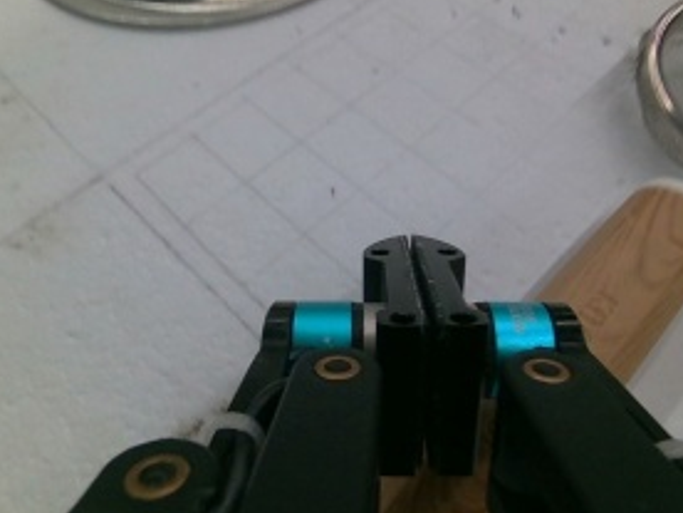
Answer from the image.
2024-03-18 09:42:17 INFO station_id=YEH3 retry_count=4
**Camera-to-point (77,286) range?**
0.134 m

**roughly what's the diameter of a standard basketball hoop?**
About 46 cm (18 inches)

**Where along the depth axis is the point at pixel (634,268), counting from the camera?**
0.104 m

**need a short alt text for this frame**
Closed black gripper above a marked white surface

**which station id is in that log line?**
YEH3

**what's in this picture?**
A black gripper with turquoise parts is held over a white surface marked with faint grid lines, with a wooden object and parts of round metal-rimmed items around it.

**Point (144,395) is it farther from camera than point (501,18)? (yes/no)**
no

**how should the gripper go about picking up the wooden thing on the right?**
Open the jaws, line them up across its narrow width and close gently so the wood isn't dented.

